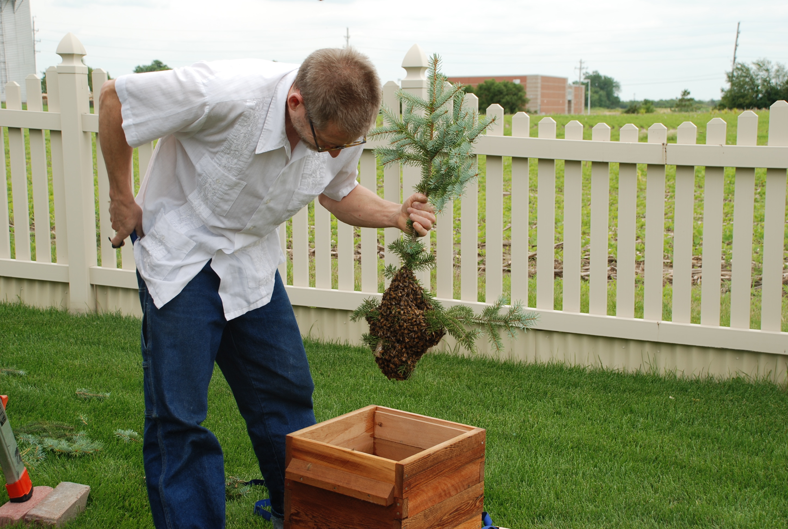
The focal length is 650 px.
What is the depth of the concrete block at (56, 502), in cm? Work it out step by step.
Edges: (24, 520), (89, 486)
True size ≈ 27.2 cm
Apparent size = √((89 - 24)² + (520 - 486)²) = 73 px
Distance = focal length × true size / apparent size = 650 × 27.2 / 73 = 242.2 cm
